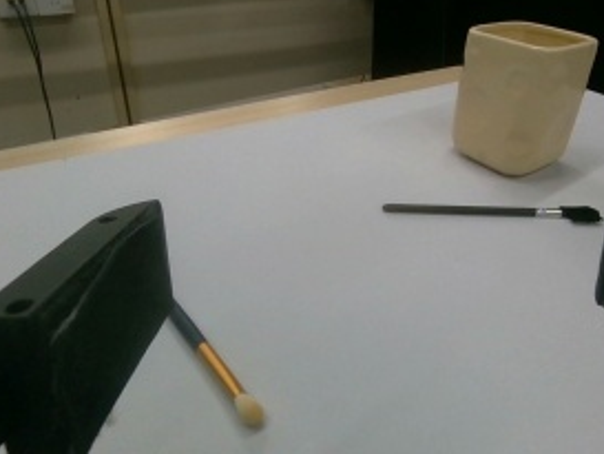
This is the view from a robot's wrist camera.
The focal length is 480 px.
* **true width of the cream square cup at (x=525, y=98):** 10 centimeters
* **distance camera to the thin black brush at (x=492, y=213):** 35 centimeters
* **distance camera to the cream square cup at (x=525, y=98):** 36 centimeters
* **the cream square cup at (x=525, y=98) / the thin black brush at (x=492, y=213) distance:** 9 centimeters
